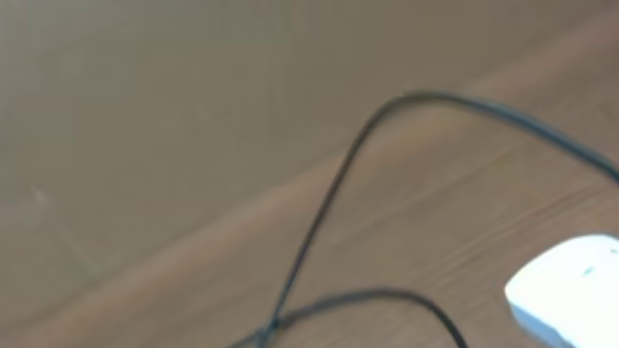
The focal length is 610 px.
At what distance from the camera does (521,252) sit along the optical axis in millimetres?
382

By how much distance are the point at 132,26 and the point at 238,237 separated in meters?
0.222

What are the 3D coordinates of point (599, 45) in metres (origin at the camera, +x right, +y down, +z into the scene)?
(0.256, -0.114, 0.566)

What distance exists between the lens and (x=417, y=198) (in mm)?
487

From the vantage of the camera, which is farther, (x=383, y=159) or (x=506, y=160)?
(x=383, y=159)

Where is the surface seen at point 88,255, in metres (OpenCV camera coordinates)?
(-0.236, 0.087, 0.621)

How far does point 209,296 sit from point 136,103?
0.685 ft

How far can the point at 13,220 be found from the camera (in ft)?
1.951

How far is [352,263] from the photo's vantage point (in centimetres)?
45.1

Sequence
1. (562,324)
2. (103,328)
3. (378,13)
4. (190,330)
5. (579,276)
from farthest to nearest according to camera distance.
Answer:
1. (378,13)
2. (103,328)
3. (190,330)
4. (579,276)
5. (562,324)

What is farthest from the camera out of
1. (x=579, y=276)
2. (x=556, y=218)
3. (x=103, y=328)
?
(x=103, y=328)

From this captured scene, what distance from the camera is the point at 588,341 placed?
0.250 meters

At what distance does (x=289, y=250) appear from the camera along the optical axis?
1.665ft

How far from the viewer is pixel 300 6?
58.4 centimetres

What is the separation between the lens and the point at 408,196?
1.626 ft

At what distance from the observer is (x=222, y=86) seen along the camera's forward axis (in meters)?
0.594

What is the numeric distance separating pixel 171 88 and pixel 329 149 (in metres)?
0.174

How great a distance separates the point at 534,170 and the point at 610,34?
0.212 m

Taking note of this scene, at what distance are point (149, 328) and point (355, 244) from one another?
0.192 meters

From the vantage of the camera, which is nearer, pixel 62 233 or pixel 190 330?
pixel 190 330

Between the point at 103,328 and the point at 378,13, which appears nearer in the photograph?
the point at 103,328

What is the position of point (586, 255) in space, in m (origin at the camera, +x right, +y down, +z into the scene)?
(0.140, 0.042, 0.320)

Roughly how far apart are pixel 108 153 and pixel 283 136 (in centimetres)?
17.8
